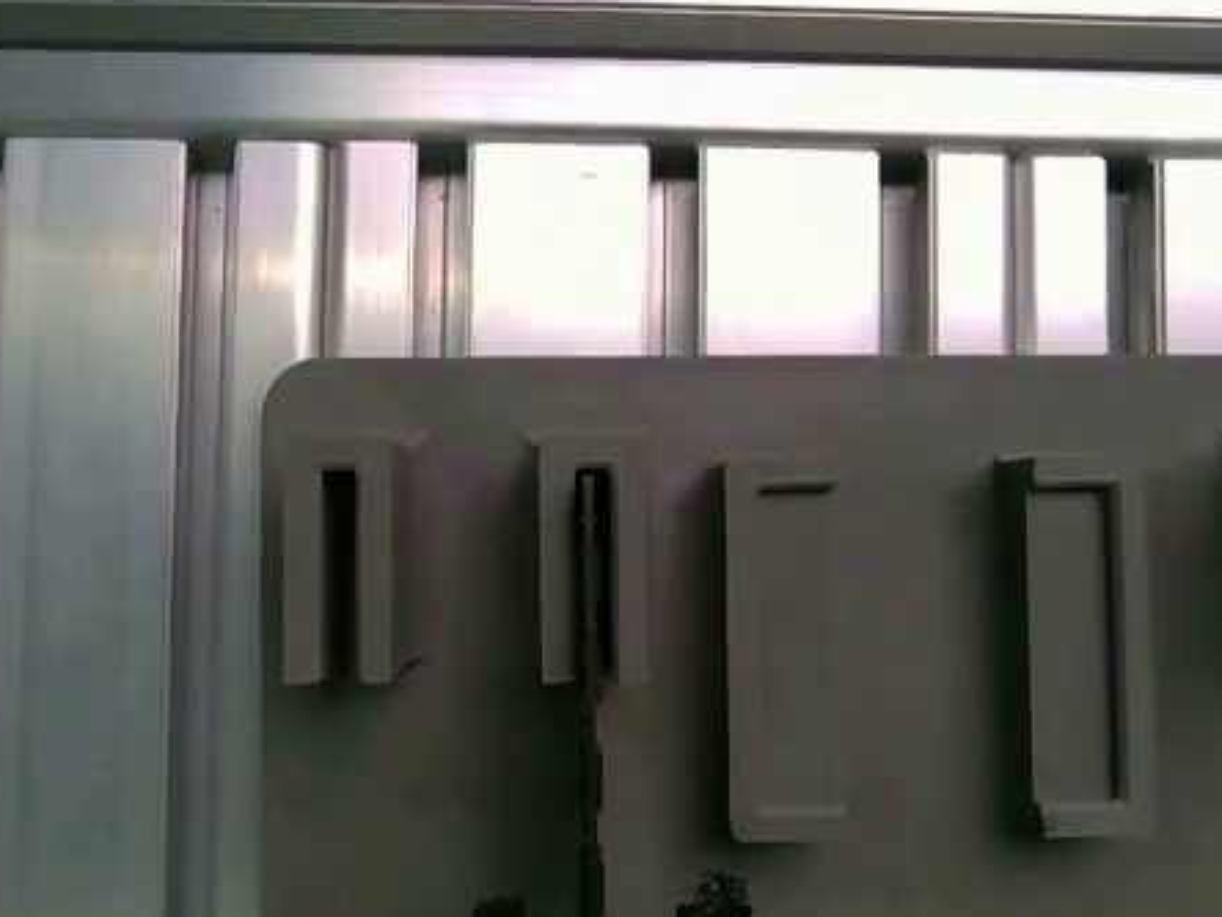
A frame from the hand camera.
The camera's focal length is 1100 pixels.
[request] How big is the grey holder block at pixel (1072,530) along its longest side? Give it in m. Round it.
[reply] I make the grey holder block at pixel (1072,530) about 0.06 meters.
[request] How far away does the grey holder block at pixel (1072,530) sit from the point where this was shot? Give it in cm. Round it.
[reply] The grey holder block at pixel (1072,530) sits about 17 centimeters away.
